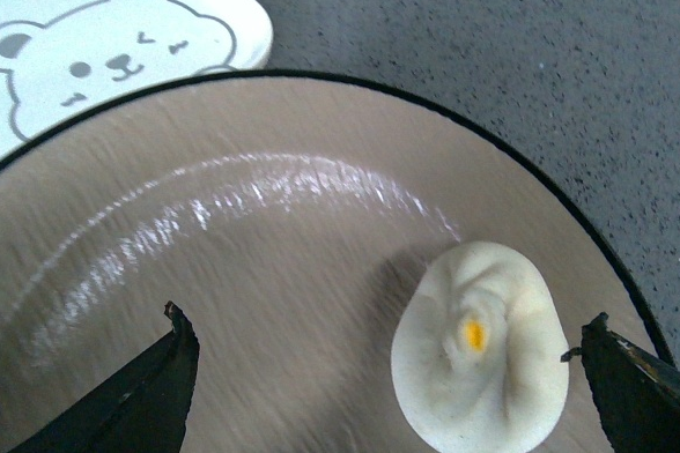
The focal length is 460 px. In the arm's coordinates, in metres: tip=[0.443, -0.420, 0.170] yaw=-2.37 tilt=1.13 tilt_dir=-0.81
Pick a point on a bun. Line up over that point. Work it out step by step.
Bun: at (479, 351)
Going straight down, the gripper lands at: (365, 401)
Error right in the picture: about 0.028 m
Error up in the picture: about 0.005 m
Picture right, in the arm's axes = (cos(yaw), sin(yaw)) = (cos(-2.37), sin(-2.37)) = (-0.717, -0.697)
Picture up, in the arm's axes = (-sin(yaw), cos(yaw)) = (0.697, -0.717)
Move = error right * picture right + error up * picture up = 0.028 * (-0.717, -0.697) + 0.005 * (0.697, -0.717) = (-0.017, -0.023) m
Goal = tip + move = (0.443, -0.420) + (-0.017, -0.023) = (0.426, -0.443) m
Length of the move = sqrt((-0.017)^2 + (-0.023)^2) = 0.029 m
Lined up before the move (within 0.02 m)? 0.029 >= 0.02, so no
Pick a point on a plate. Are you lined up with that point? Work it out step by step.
Plate: at (264, 259)
Going straight down, the gripper lands at: (365, 401)
Error right in the picture: about -0.035 m
Error up in the picture: about 0.045 m
Picture right, in the arm's axes = (cos(yaw), sin(yaw)) = (cos(-2.37), sin(-2.37)) = (-0.717, -0.697)
Picture up, in the arm's axes = (-sin(yaw), cos(yaw)) = (0.697, -0.717)
Move = error right * picture right + error up * picture up = -0.035 * (-0.717, -0.697) + 0.045 * (0.697, -0.717) = (0.056, -0.008) m
Goal = tip + move = (0.443, -0.420) + (0.056, -0.008) = (0.499, -0.428) m
Length of the move = sqrt(0.056^2 + (-0.008)^2) = 0.057 m
Lined up (within 0.02 m)? 0.057 >= 0.02, so no
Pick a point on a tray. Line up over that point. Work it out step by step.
Tray: at (91, 62)
Going straight down, the gripper lands at: (365, 401)
Error right in the picture: about -0.134 m
Error up in the picture: about 0.162 m
Picture right, in the arm's axes = (cos(yaw), sin(yaw)) = (cos(-2.37), sin(-2.37)) = (-0.717, -0.697)
Picture up, in the arm's axes = (-sin(yaw), cos(yaw)) = (0.697, -0.717)
Move = error right * picture right + error up * picture up = -0.134 * (-0.717, -0.697) + 0.162 * (0.697, -0.717) = (0.209, -0.023) m
Goal = tip + move = (0.443, -0.420) + (0.209, -0.023) = (0.652, -0.443) m
Length of the move = sqrt(0.209^2 + (-0.023)^2) = 0.210 m
Lined up before the move (within 0.02 m)? 0.210 >= 0.02, so no
